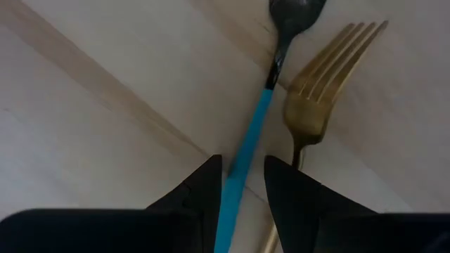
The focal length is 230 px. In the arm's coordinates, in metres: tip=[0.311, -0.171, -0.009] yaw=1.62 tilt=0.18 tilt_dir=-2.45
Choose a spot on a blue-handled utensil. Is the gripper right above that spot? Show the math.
Blue-handled utensil: pixel (246, 154)
Going straight down, the gripper lands at: (247, 166)
Error right in the picture ≈ -0.001 m
Error up in the picture ≈ 0.006 m
Picture right, in the arm's axes = (cos(yaw), sin(yaw)) = (cos(1.62), sin(1.62)) = (-0.049, 0.999)
Picture up, in the arm's axes = (-sin(yaw), cos(yaw)) = (-0.999, -0.049)
Move = error right × picture right + error up × picture up = -0.001 × (-0.049, 0.999) + 0.006 × (-0.999, -0.049) = (-0.006, -0.001) m
New position = tip + move = (0.311, -0.171) + (-0.006, -0.001) = (0.305, -0.172) m
Distance to move = √((-0.006)² + (-0.001)²) = 0.006 m
Lined up (within 0.02 m)? 0.006 < 0.02, so yes
